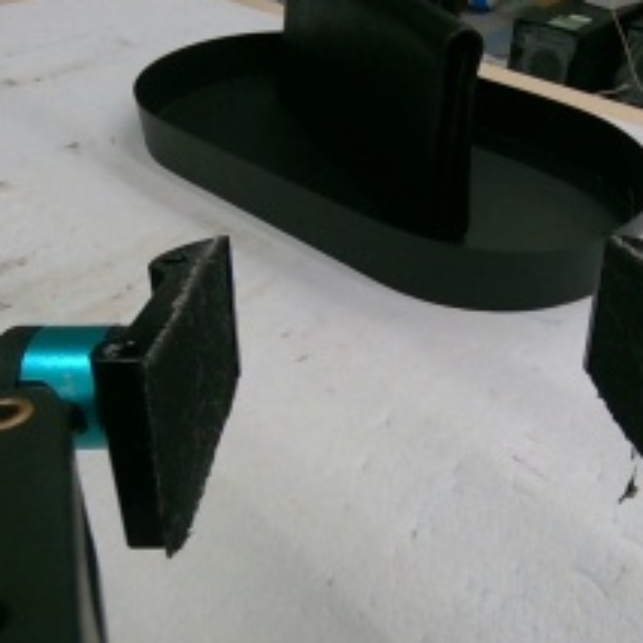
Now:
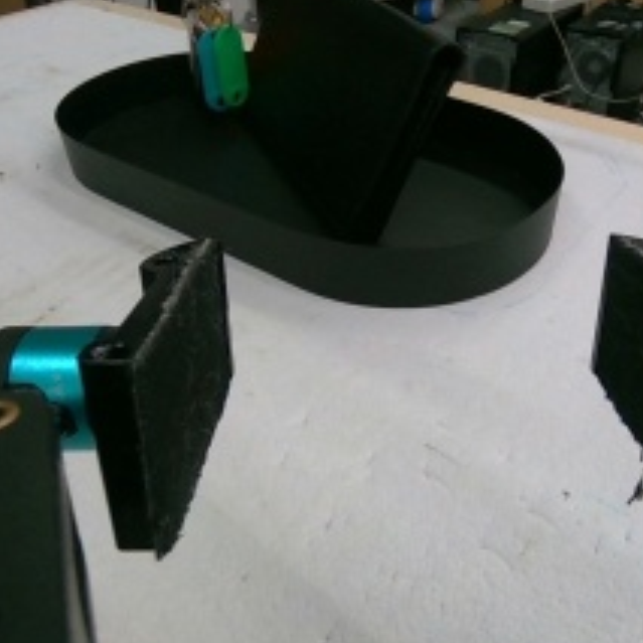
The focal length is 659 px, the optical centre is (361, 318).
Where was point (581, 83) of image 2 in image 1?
[639, 83]
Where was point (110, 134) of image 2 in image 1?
[183, 110]
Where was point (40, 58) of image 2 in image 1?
[112, 30]
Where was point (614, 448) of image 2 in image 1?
out of view
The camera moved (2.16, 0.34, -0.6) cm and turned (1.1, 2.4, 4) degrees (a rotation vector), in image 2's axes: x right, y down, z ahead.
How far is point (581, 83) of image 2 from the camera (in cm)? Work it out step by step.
In image 1: (639, 83)
Lens distortion: small
Without the rotation = (639, 83) rotated by (-1.1, -2.4, -4) degrees = (589, 83)
Shift in x = 589 - 581 = 8 px, too small to triangulate
Depth ≈ 163.2 cm
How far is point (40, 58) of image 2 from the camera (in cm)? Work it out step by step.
In image 1: (112, 30)
Lens distortion: small
Without the rotation = (112, 30) rotated by (-1.1, -2.4, -4) degrees = (63, 59)
Shift in x = 63 - 40 = 23 px
Pixels from centre = 63 - 361 = -298 px
Depth = (focal length * move right - pixels from centre * move ahead) / shift = (659 * 2.16 - (-298) * (-0.6)) / 23 = (1423.44 - 178.8) / 23 = 1244.64 / 23 = 54.1 cm
